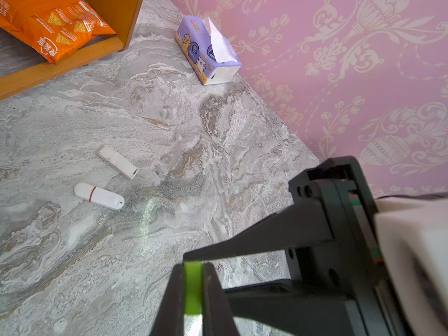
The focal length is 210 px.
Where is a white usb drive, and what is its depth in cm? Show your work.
Position in the image: (121, 164)
Opposite edges: (101, 148), (134, 174)
Apparent span = sqrt((134 - 101)^2 + (174 - 148)^2) = 42 px
Actual span ≈ 5.5 cm
Distance from the camera = focal length * actual span / apparent span = 210 * 5.5 / 42 = 27.5 cm
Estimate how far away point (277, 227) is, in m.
0.112
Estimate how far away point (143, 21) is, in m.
0.469
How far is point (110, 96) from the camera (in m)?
0.340
